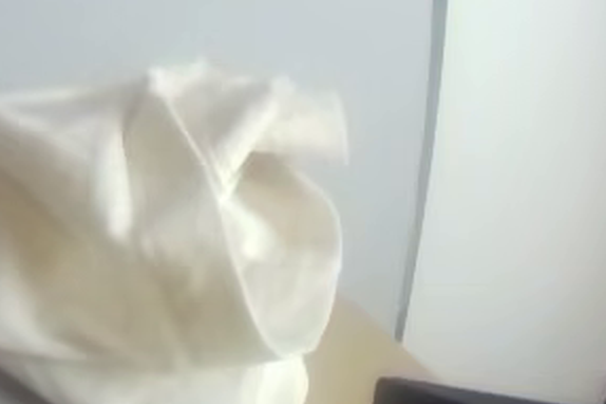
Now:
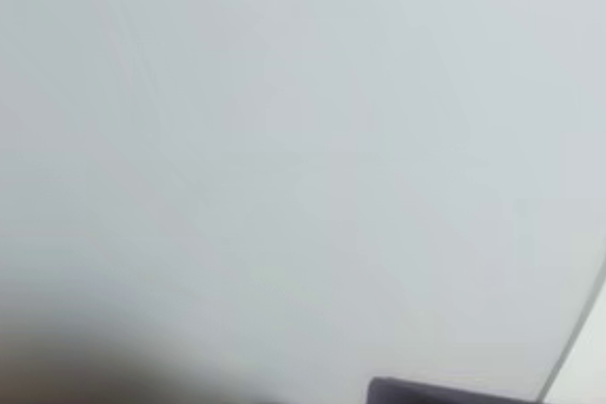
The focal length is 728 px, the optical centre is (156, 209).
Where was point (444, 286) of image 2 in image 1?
hidden
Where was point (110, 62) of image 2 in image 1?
out of view
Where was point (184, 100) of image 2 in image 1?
out of view
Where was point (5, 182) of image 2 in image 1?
out of view
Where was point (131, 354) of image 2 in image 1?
out of view
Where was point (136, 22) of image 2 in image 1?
out of view
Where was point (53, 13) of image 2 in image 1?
out of view
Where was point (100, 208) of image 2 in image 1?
out of view
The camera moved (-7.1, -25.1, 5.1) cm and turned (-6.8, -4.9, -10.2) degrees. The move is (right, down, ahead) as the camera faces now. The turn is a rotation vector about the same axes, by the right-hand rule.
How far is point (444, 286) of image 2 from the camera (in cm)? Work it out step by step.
In image 1: hidden, so can't triangulate
Estimated depth ≈ 65.1 cm
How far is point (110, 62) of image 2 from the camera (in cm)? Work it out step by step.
In image 1: out of view, so can't triangulate
Estimated depth ≈ 50.5 cm
